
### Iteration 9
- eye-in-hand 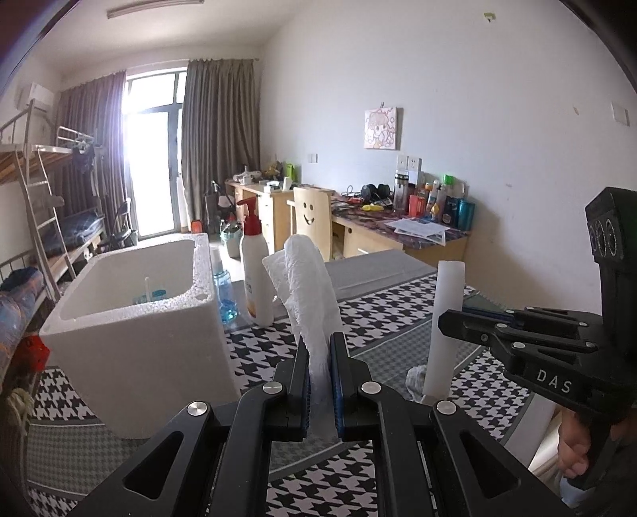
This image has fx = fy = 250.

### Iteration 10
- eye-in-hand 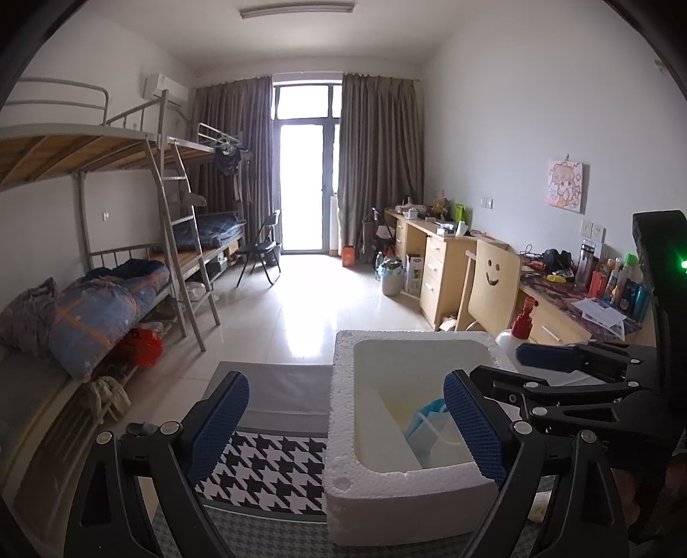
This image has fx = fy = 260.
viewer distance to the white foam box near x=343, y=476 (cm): 12.1
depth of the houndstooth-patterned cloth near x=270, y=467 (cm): 25.9
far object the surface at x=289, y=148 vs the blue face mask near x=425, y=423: surface at x=289, y=148
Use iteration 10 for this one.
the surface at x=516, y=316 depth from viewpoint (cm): 95.9
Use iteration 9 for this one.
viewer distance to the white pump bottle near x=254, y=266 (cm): 32.4
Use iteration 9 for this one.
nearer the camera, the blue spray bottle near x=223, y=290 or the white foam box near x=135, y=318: white foam box
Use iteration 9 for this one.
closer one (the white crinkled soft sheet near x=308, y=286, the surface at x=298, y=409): surface at x=298, y=409
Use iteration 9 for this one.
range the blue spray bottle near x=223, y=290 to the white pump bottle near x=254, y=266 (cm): 7.1
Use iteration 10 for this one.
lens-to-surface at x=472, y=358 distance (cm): 24.4
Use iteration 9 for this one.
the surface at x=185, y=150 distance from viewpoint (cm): 264.7
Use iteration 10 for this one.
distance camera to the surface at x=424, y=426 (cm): 20.2
